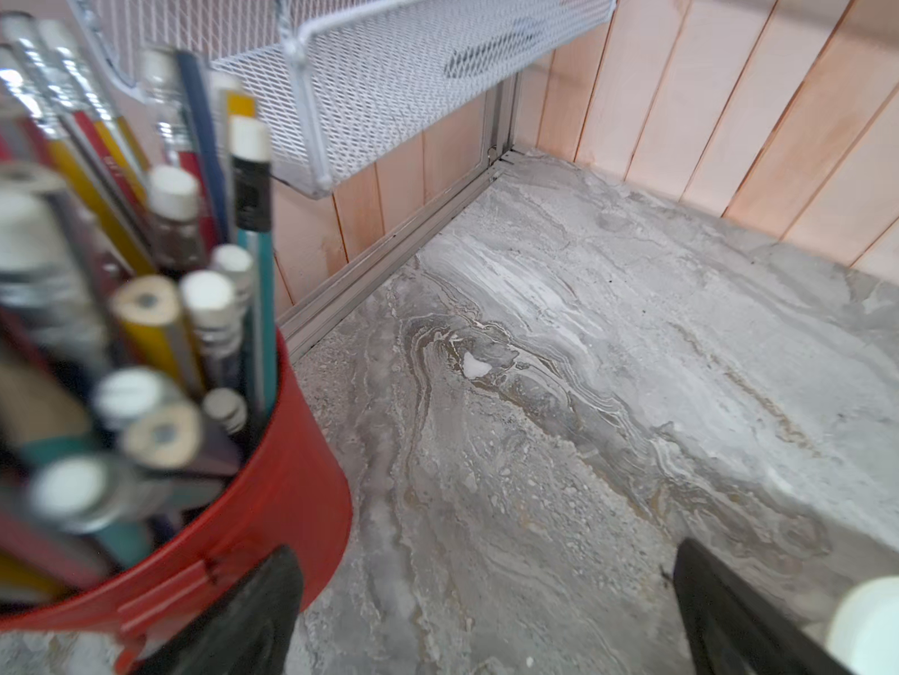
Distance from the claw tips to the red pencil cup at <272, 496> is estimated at 6cm.
